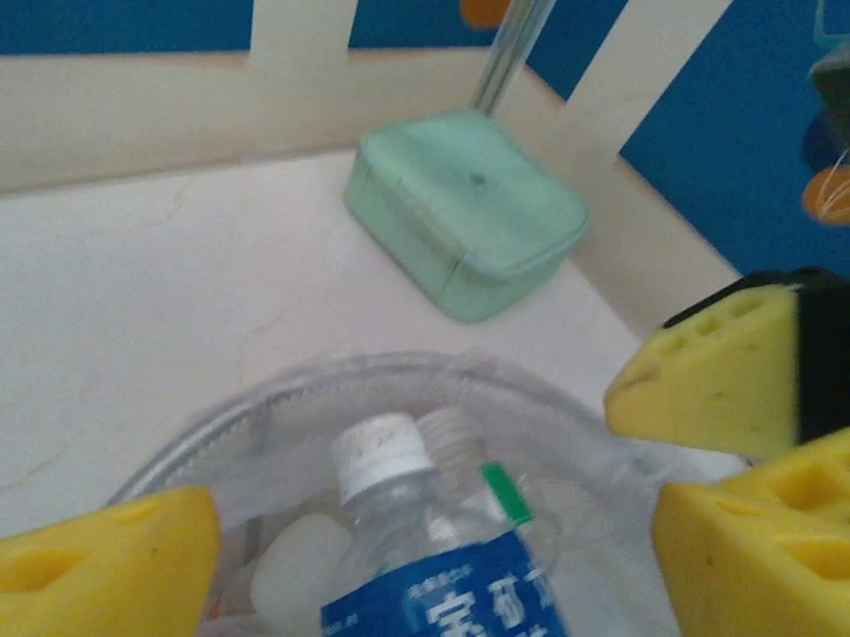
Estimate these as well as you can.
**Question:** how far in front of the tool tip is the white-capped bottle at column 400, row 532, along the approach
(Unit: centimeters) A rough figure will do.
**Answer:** 4 cm more.

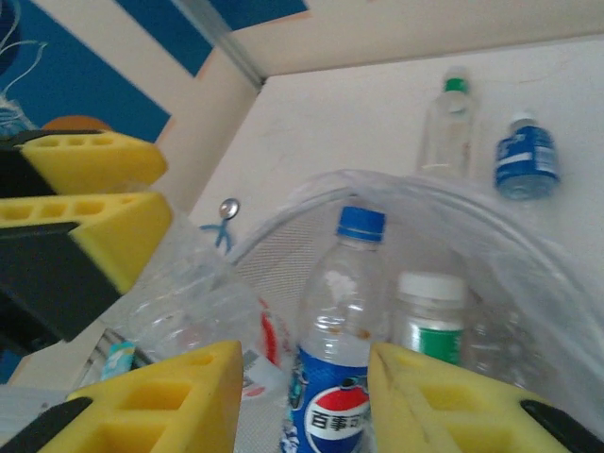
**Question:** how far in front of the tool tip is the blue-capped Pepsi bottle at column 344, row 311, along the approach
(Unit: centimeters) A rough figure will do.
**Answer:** 11 cm more.

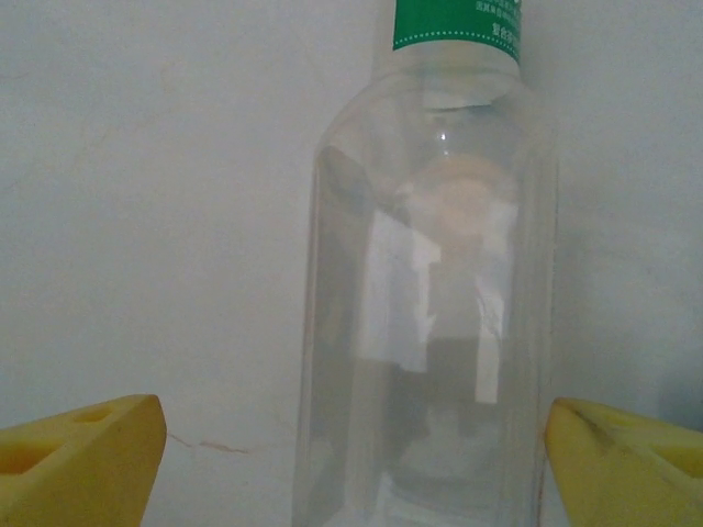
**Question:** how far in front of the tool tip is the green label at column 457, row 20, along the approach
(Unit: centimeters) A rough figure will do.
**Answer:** 5 cm more.

